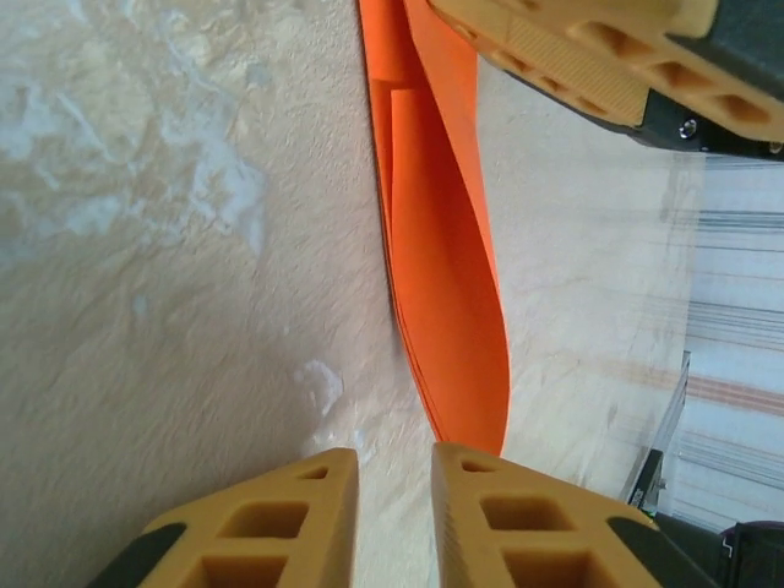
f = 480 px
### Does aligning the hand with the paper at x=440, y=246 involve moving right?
yes

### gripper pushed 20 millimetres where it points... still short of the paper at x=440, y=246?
yes

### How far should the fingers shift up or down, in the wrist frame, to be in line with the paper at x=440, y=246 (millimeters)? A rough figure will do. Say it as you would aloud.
thirty-two millimetres up

